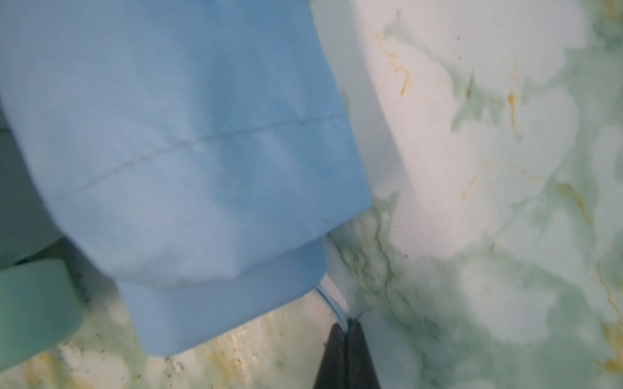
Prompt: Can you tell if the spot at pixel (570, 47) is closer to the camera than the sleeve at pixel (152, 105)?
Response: no

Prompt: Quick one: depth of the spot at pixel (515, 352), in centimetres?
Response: Maybe 9.4 centimetres.

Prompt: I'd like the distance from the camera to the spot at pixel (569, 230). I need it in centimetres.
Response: It's 8.9 centimetres away.

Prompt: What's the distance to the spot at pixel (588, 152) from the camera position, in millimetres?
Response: I'd say 87 millimetres.

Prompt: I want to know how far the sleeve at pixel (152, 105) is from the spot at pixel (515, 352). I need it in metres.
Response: approx 0.140 metres

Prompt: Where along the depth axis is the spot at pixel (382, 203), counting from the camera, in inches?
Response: It's 3.7 inches away.

